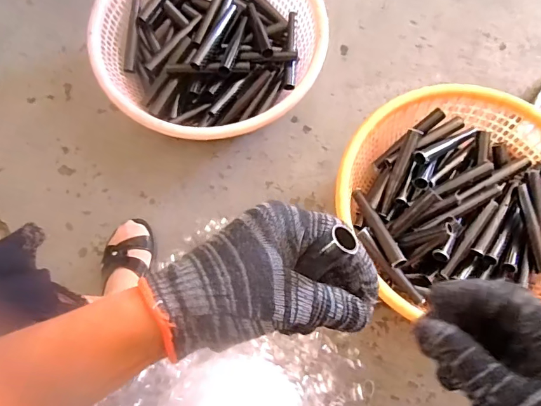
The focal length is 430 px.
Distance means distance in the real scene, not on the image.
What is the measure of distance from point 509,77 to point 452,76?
4.83 inches

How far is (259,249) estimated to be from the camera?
229 mm

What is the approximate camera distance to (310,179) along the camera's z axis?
79.5 centimetres

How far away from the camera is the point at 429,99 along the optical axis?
28.60 inches

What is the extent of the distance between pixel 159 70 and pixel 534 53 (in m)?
0.754

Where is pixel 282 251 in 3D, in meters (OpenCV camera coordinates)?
(0.007, 0.028, 0.237)

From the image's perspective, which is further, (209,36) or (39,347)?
(209,36)

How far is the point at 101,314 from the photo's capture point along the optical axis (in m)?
0.218

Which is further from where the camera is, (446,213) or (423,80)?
(423,80)

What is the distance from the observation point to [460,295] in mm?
255

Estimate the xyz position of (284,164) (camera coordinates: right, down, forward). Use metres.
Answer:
(0.027, -0.072, 0.807)

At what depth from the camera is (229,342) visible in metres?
0.227

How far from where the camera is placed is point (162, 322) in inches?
8.28

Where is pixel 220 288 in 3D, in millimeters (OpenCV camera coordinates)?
(-26, 44, 217)

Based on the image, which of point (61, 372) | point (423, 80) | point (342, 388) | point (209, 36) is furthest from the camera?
point (423, 80)

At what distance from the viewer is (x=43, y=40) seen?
855 mm

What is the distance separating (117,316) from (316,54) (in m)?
0.637

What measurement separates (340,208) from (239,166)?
0.239m

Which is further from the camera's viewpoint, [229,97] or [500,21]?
[500,21]

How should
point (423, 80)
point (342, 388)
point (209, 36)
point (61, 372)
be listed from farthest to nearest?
point (423, 80) > point (209, 36) > point (342, 388) > point (61, 372)

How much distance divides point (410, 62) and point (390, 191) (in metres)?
0.327

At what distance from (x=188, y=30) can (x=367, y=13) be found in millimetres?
384

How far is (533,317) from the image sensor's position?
0.766 feet
